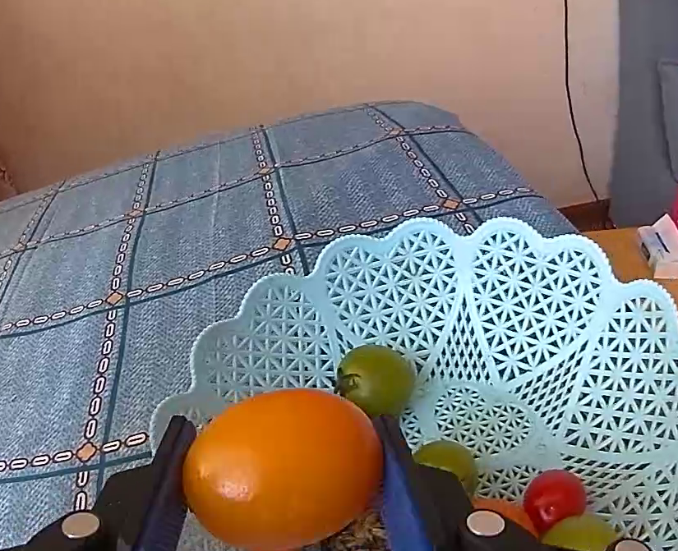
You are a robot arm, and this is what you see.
Tell me how far into the scene the spot at <454, 462> sits, measured from the camera. (Unit: inches) Tell me briefly.
The distance between the lens and the spot at <454, 462> is 6.8 inches.

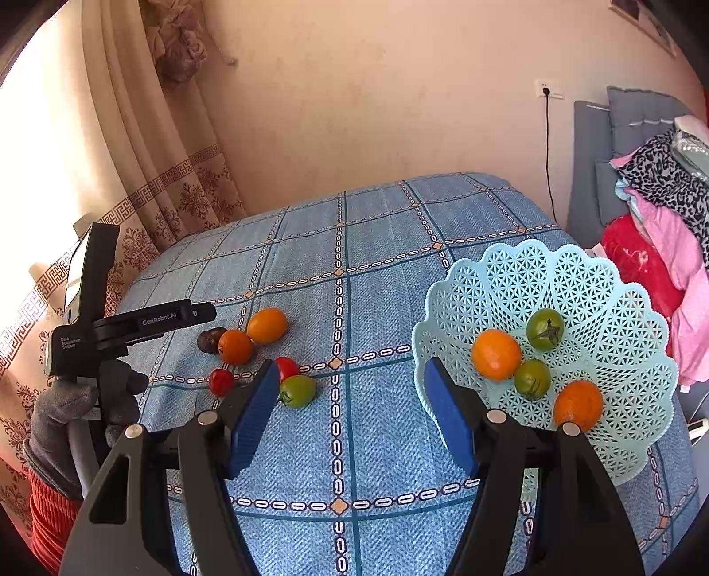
Tell me how far into the scene the spot at <289, 456> sits, measured from the camera. (Unit: inches) Tell me briefly.
The distance between the lens and the spot at <289, 456> is 7.3 inches.

